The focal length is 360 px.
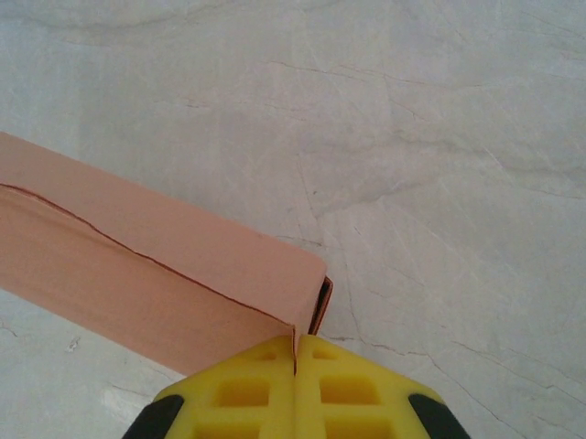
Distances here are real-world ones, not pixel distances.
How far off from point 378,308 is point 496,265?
0.069 meters

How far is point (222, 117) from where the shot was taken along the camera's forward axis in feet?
0.775

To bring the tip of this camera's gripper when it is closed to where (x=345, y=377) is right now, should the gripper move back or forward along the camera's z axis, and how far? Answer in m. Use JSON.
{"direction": "back", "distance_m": 0.022}

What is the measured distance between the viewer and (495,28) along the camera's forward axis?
228 millimetres

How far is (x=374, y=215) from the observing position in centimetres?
21.1

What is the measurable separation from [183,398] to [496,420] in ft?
0.605

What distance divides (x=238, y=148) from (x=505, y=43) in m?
0.182

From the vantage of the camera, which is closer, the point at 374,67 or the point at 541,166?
the point at 541,166

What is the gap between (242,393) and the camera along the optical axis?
0.072 meters

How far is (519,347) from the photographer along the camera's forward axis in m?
0.186

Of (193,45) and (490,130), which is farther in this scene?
(193,45)

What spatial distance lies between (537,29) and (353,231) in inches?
6.88

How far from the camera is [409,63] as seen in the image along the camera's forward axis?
0.754 feet

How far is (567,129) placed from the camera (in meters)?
0.209

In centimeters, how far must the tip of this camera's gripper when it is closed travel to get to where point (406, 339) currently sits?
12.2

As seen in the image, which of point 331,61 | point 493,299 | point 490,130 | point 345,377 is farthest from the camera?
point 331,61

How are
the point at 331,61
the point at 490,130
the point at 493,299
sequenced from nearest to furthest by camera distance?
the point at 493,299, the point at 490,130, the point at 331,61

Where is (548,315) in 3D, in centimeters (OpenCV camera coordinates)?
(13.7, 5.0, 18.8)

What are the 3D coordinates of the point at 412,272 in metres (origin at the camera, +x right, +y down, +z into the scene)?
(0.069, 0.029, 0.201)

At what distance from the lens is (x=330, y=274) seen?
0.206 m

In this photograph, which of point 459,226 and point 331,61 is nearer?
point 459,226

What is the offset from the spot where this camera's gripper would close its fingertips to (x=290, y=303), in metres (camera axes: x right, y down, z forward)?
(-0.001, -0.012, 0.008)

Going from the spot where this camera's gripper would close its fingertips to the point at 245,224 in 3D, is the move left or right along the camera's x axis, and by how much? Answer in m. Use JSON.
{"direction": "left", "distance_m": 0.027}

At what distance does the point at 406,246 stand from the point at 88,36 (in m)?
0.270

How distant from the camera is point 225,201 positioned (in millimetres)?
223

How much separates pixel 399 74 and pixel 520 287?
0.145 meters

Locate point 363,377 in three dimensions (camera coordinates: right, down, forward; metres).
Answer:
(0.014, 0.031, 0.070)
